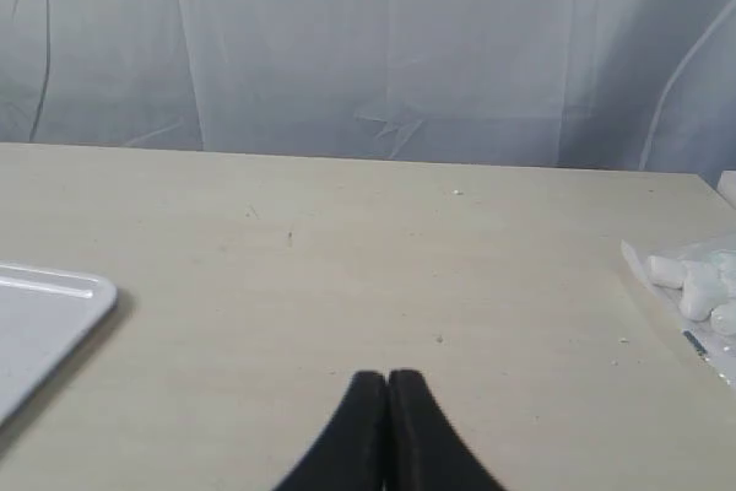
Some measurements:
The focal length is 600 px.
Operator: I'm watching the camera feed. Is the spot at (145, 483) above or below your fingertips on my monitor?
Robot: Below
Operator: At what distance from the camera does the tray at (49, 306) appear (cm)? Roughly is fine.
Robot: 43
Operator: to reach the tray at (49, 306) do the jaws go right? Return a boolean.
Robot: False
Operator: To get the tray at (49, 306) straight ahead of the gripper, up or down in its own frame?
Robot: down
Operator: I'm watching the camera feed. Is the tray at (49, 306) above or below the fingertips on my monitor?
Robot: Above
